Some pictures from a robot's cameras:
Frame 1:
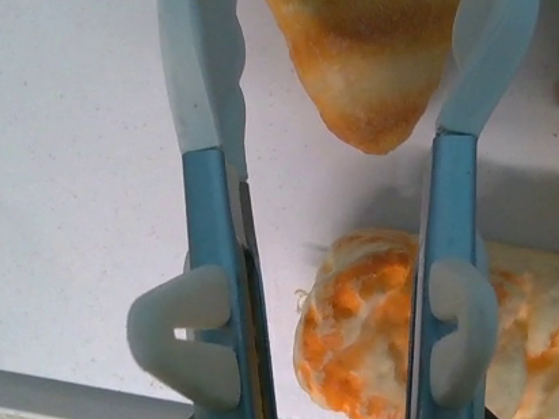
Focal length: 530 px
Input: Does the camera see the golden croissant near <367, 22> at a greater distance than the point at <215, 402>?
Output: Yes.
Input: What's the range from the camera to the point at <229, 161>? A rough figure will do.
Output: 0.09 m.
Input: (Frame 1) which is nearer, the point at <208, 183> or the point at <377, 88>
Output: The point at <208, 183>.
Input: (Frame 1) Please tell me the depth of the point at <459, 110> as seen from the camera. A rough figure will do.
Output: 0.08 m.
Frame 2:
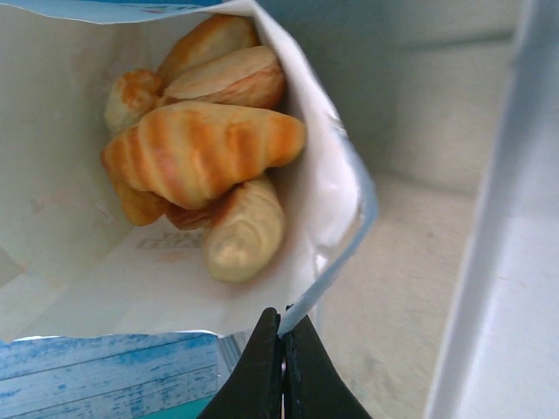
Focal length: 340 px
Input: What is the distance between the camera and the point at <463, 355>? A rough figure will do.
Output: 0.15 m.
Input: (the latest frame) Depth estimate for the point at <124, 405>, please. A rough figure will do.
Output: 0.66 m.
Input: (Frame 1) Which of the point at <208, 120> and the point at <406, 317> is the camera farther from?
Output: The point at <406, 317>.
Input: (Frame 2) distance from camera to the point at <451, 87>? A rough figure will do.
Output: 0.15 m.
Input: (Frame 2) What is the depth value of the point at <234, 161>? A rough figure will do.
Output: 0.19 m.
